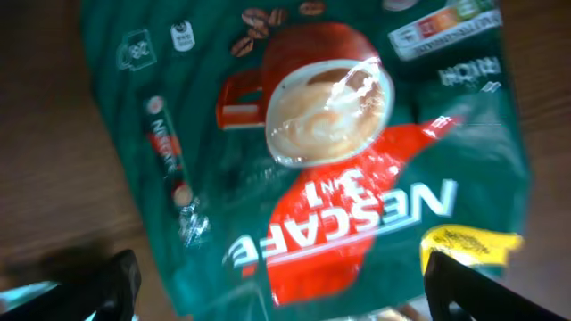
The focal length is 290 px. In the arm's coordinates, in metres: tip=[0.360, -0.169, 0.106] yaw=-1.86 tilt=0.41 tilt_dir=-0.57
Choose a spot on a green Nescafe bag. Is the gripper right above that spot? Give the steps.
Green Nescafe bag: at (310, 117)
Going straight down, the gripper lands at: (272, 229)
Offset right in the image ≈ 0.015 m
Offset up in the image ≈ 0.051 m
Image right, in the arm's axes = (cos(yaw), sin(yaw)) = (cos(-1.86), sin(-1.86)) = (-0.285, -0.958)
Image up, in the arm's axes = (-sin(yaw), cos(yaw)) = (0.958, -0.285)
Move = offset right · image right + offset up · image up = 0.015 · (-0.285, -0.958) + 0.051 · (0.958, -0.285) = (0.045, -0.029) m
New position = tip + move = (0.360, -0.169) + (0.045, -0.029) = (0.405, -0.198) m
Distance to move = √(0.045² + (-0.029)²) = 0.054 m
Lined up (within 0.02 m)? 0.054 ≥ 0.02, so no
